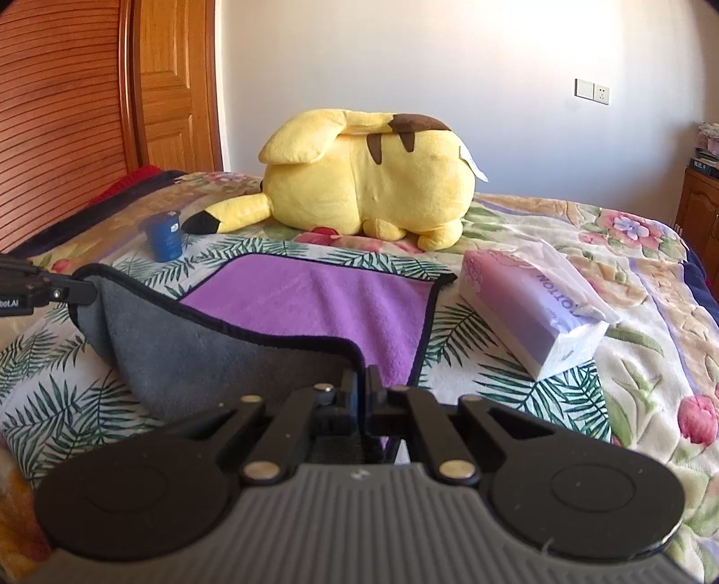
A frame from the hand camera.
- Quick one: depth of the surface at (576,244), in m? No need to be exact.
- 0.53 meters.
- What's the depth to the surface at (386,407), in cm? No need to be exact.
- It's 9 centimeters away.
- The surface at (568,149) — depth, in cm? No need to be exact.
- About 112 centimeters from the camera.
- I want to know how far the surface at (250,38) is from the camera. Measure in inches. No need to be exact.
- 50 inches or so.
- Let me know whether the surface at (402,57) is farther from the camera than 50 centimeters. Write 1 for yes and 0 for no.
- 1
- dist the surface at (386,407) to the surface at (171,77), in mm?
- Best guess: 1760 millimeters.
